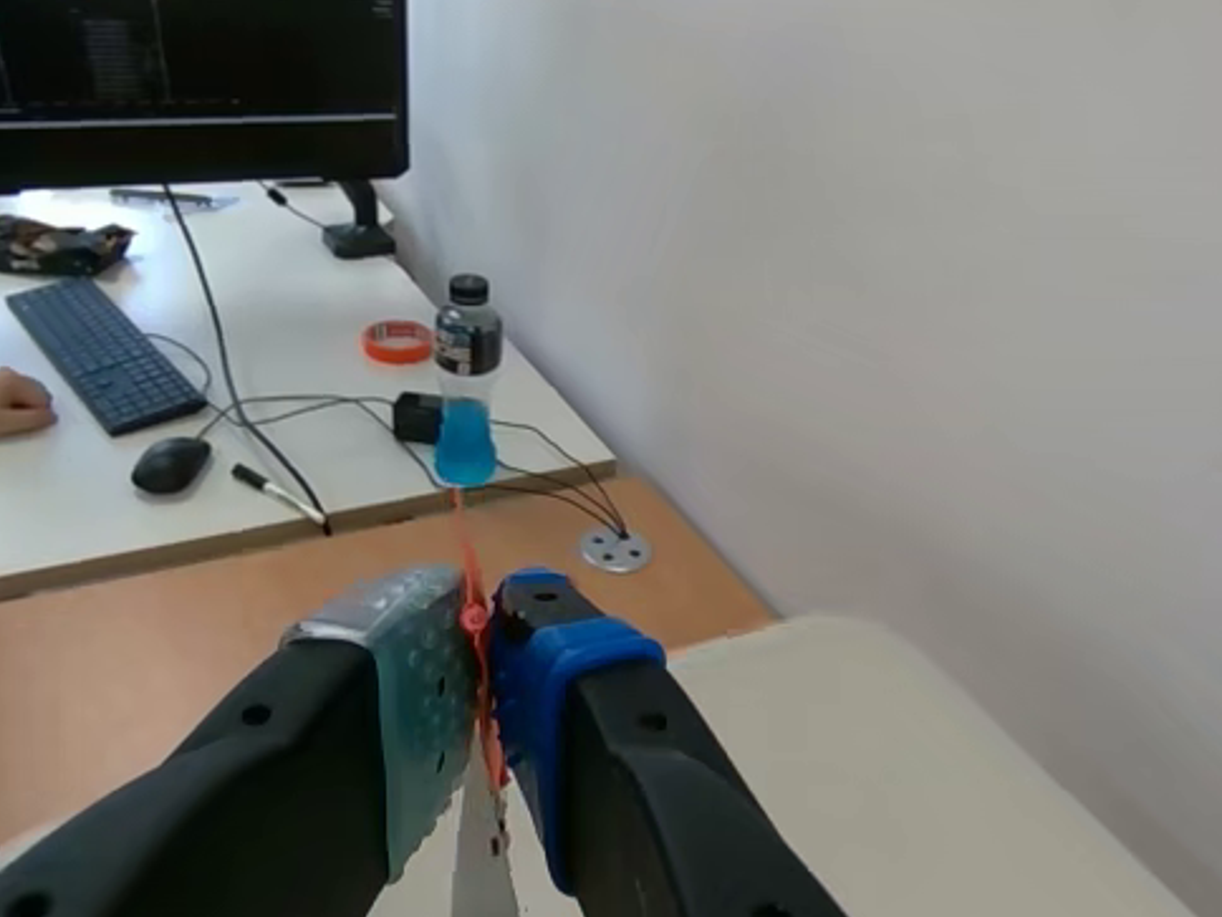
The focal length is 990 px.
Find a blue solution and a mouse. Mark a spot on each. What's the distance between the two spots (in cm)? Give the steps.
Blue solution: at (468, 461), depth ≈ 107.6 cm
Mouse: at (175, 461), depth ≈ 102.8 cm
Difference across the image ≈ 30.1 cm
Depth difference = 107.6 - 102.8 = 4.8 cm
Distance = √(difference across the image² + depth difference²) = √(30.1² + 4.8²) = 30.5 cm
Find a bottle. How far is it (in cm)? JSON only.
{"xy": [468, 324], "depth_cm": 96.4}
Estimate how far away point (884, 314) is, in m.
0.75
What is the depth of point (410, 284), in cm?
146.9
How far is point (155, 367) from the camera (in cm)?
118.9
